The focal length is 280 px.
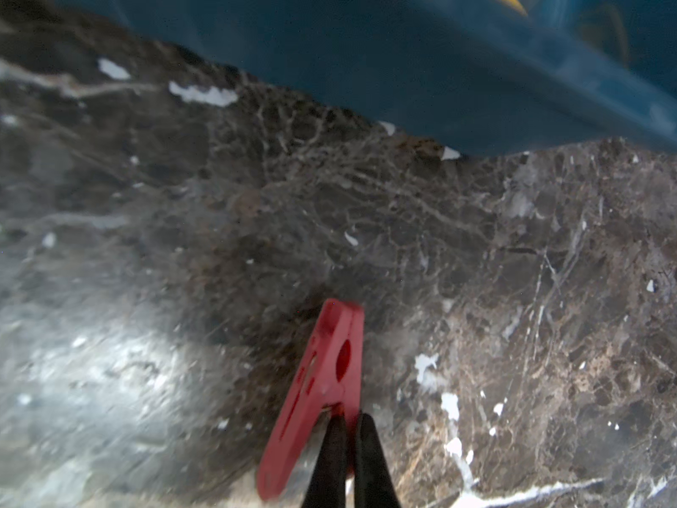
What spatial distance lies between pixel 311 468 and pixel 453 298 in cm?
8.0

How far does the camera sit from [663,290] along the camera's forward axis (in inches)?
6.22

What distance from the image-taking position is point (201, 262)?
9.0 cm

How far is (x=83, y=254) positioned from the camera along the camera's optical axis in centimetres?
8.1

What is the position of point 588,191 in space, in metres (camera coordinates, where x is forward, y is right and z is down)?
(0.133, 0.121, -0.028)

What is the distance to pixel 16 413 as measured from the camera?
0.080m

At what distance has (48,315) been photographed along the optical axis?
80 mm

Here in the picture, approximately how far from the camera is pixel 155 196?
85mm

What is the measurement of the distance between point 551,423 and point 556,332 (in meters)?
0.046

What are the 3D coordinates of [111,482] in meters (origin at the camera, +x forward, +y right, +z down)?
(0.089, -0.070, 0.066)

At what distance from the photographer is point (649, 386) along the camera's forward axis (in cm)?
16.4

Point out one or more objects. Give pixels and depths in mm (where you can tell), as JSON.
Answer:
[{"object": "storage box", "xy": [430, 88]}, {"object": "marble tabletop", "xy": [562, 263], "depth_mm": 133}, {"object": "red clothespin", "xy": [320, 387], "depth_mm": 80}]

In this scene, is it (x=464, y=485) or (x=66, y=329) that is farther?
(x=464, y=485)

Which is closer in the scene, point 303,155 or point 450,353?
point 303,155

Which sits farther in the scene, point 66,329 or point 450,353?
point 450,353

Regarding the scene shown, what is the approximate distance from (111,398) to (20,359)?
0.024 metres

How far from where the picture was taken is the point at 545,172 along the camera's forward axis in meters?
0.125

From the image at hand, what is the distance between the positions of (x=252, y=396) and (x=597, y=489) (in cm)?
21.1
